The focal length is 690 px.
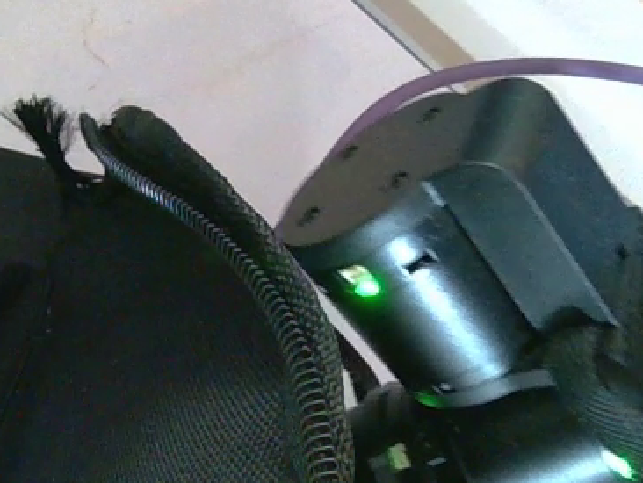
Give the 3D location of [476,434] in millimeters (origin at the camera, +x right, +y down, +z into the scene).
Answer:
(39, 49, 172)

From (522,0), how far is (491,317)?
1.739 ft

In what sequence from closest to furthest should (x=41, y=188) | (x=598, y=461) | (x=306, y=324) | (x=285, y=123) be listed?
(x=306, y=324) < (x=598, y=461) < (x=41, y=188) < (x=285, y=123)

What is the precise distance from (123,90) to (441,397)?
1.203ft

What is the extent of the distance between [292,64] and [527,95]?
409 mm

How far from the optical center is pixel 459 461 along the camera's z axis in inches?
6.84

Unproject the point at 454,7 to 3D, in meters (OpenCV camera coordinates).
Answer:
(0.124, -0.218, 0.658)

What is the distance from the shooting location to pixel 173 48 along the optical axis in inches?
19.84

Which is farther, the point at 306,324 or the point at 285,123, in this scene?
the point at 285,123

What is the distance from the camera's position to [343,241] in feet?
0.480

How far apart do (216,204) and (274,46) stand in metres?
0.442

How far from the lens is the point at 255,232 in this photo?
0.405 ft

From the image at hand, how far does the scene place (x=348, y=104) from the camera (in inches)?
21.12

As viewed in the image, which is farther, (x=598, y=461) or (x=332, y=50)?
(x=332, y=50)

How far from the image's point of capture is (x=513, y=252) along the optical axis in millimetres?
143

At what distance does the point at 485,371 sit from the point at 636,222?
0.056 metres

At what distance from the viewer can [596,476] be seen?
0.531ft

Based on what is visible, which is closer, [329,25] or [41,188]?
[41,188]

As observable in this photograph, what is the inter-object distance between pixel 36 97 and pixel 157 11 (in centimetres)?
13.3

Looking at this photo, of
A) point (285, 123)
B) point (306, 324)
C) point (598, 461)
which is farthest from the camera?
point (285, 123)

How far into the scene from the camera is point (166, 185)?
0.135m

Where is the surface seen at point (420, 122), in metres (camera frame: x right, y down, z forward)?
(0.023, -0.028, 0.164)

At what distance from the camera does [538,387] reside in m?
0.165
